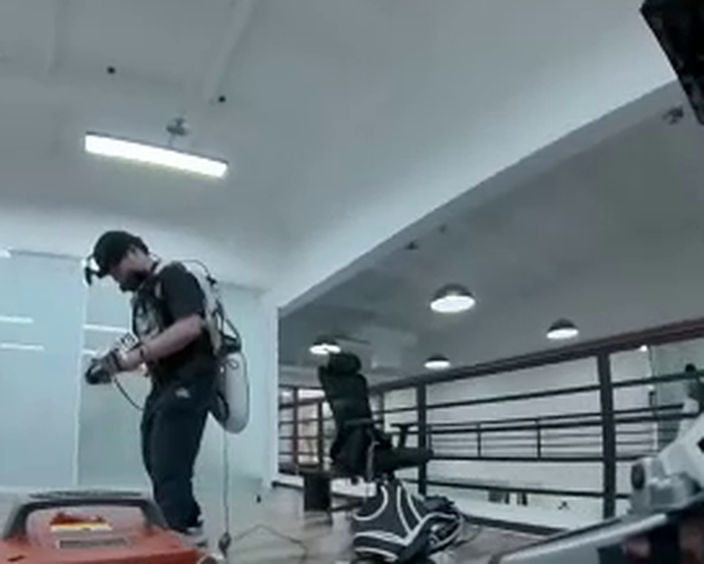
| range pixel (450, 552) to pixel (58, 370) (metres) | 3.66 |
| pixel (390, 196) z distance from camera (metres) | 3.51 |
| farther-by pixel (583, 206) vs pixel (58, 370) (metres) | 1.76 |
